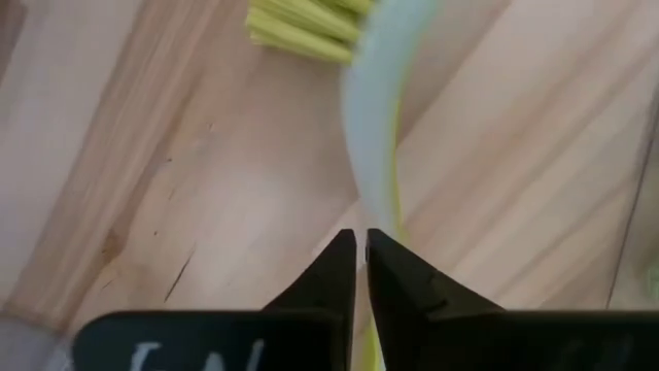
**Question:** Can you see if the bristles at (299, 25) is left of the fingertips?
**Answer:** Yes

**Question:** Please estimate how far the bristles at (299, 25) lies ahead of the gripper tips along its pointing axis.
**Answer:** ~0.5 in

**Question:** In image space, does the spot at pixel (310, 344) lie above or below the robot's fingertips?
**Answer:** Below

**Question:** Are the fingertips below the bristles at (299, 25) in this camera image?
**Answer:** Yes

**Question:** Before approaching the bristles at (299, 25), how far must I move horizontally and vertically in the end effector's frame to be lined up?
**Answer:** Left by 0.8 in; up by 2.7 in

